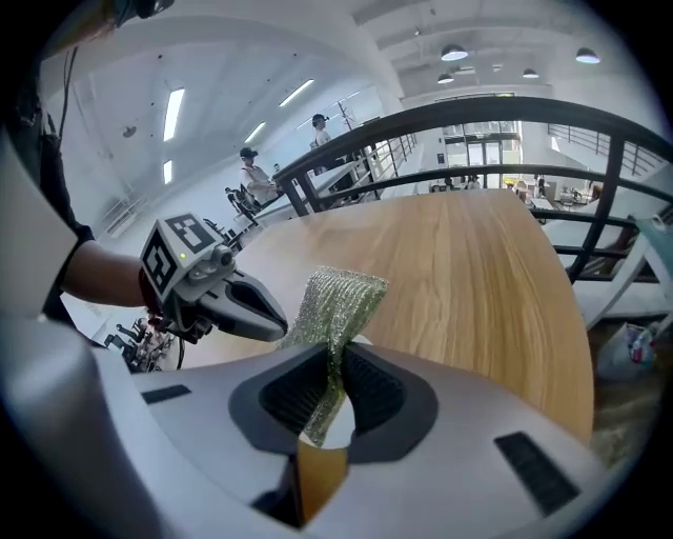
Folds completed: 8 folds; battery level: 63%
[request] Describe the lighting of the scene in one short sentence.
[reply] The room is brightly lit, with ceiling lights and daylight from the far side.
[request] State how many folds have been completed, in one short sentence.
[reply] 8 folds have been completed.
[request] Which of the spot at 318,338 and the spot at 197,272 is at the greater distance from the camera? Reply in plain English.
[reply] The spot at 197,272 is the more distant one.
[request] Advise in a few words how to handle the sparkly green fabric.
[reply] Pinch gently and lift slowly.
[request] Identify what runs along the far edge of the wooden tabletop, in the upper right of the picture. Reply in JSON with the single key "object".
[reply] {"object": "dark railing"}
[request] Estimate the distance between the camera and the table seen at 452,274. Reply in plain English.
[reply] The camera is 238 mm from the table seen at 452,274.
